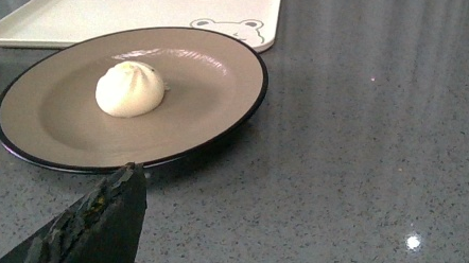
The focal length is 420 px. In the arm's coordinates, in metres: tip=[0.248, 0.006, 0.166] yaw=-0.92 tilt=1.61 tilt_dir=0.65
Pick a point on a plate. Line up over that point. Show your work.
Plate: at (51, 123)
Spot straight below the gripper: below the picture
Offset right in the picture: about -0.192 m
Offset up in the picture: about 0.207 m
Picture right, in the arm's axes = (cos(yaw), sin(yaw)) = (cos(-0.92), sin(-0.92)) = (0.606, -0.796)
Picture up, in the arm's axes = (-sin(yaw), cos(yaw)) = (0.796, 0.606)
Move = offset right * picture right + offset up * picture up = -0.192 * (0.606, -0.796) + 0.207 * (0.796, 0.606) = (0.048, 0.278) m
New position = tip + move = (0.248, 0.006) + (0.048, 0.278) = (0.296, 0.284) m
Length of the move = sqrt(0.048^2 + 0.278^2) = 0.282 m
Lined up already (within 0.02 m)? 0.282 >= 0.02, so no
